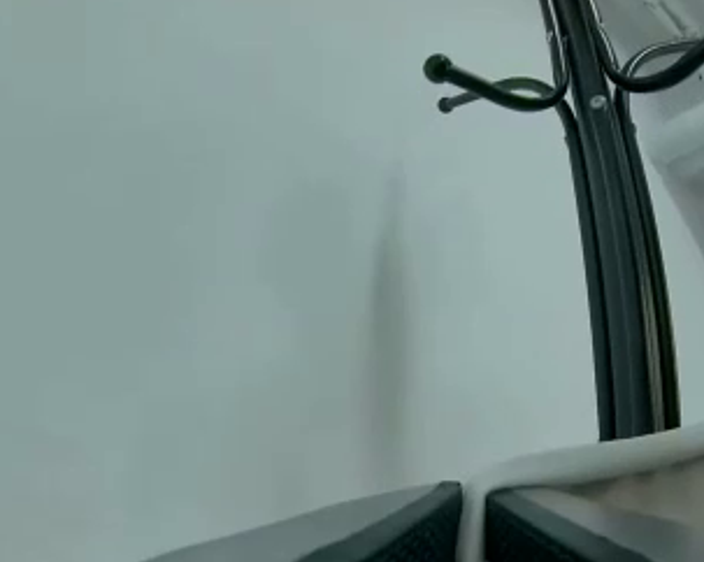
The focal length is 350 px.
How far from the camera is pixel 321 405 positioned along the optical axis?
515mm

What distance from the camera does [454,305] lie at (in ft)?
2.02

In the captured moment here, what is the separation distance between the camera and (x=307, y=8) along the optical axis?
686 mm

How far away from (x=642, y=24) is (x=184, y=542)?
244.1 cm

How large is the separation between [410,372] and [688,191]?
161.3 cm

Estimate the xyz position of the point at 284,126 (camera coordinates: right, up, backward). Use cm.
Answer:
(-12.3, 26.4, -60.6)

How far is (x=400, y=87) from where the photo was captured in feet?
2.30

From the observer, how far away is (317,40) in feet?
2.20

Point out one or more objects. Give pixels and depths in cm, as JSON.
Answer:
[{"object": "coat stand", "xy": [609, 263], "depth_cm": 18.3}]

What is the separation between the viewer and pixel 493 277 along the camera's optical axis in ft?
2.15

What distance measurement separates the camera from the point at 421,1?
80.3cm

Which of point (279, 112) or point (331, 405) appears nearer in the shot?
point (331, 405)

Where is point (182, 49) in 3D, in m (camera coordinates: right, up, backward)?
(-0.324, 0.410, -0.586)

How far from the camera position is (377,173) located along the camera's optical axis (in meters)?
0.63

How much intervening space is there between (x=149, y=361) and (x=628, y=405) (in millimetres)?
540

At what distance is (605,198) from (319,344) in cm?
43.4

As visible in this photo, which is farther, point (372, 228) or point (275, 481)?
point (372, 228)

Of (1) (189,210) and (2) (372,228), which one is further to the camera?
(2) (372,228)
